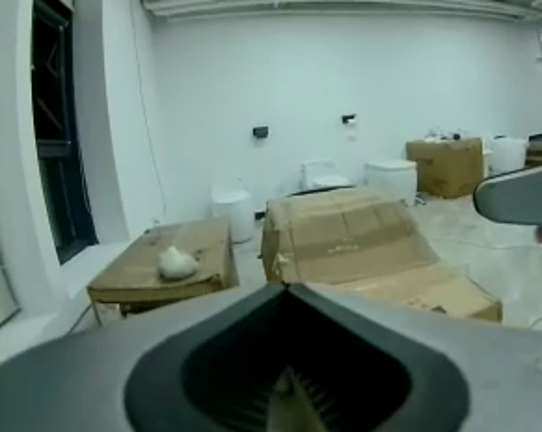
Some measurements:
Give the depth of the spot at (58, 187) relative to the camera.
~149.1 cm
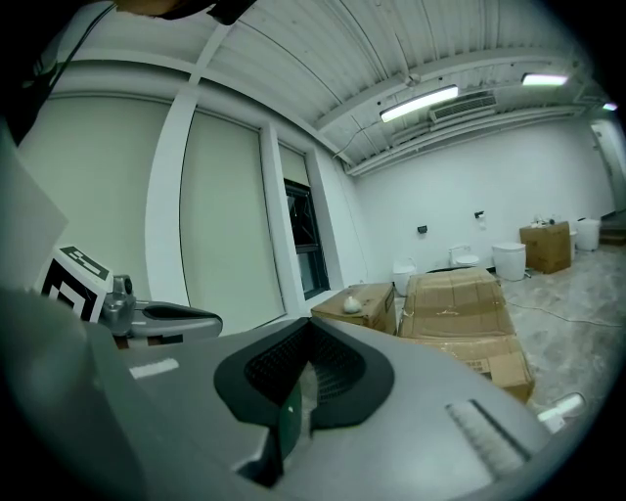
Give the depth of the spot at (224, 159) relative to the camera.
~110.3 cm
